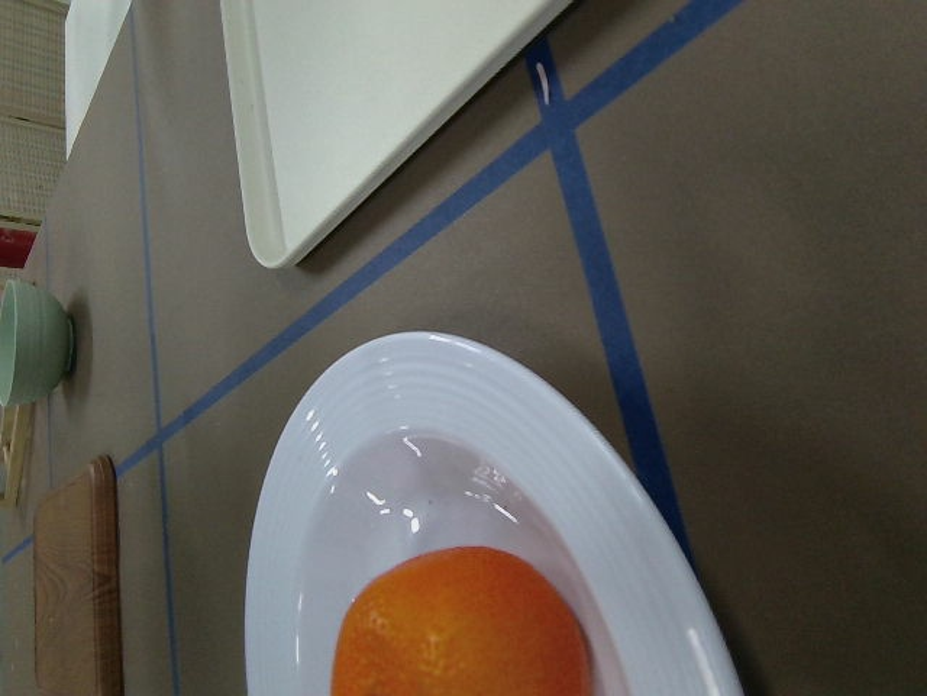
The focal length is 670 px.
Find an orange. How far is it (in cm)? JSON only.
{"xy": [465, 619], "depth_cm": 16.2}
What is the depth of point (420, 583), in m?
0.176
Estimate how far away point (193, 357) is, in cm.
44.4
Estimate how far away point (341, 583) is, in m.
0.250
